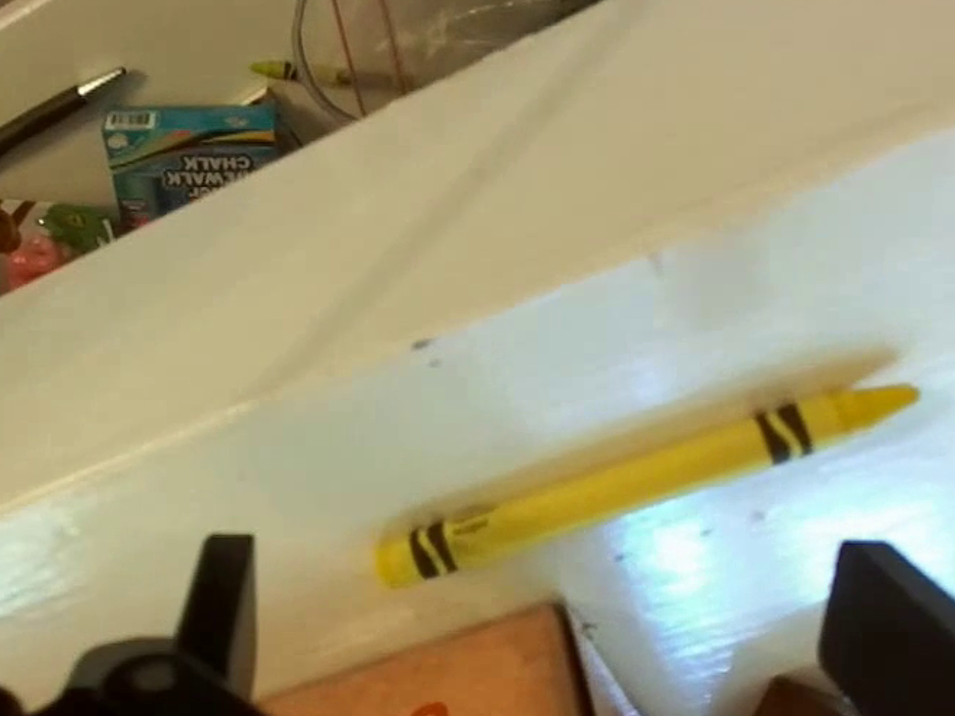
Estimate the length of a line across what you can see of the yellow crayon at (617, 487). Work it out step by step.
Actual span ≈ 9.1 cm
Edge pixels: (376, 570), (914, 387)
Span in pixels = √((914 − 376)² + (570 − 387)²) = 568 px
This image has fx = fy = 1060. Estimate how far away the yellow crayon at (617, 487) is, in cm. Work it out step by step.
Depth = focal length × actual span ÷ span in pixels = 1060 × 9.1 ÷ 568 = 17.0 cm
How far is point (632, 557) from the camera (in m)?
0.20
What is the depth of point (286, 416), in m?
0.17
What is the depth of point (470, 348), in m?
0.16
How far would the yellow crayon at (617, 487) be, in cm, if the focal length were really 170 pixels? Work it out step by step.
Depth = focal length × actual span ÷ span in pixels = 170 × 9.1 ÷ 568 = 2.7 cm
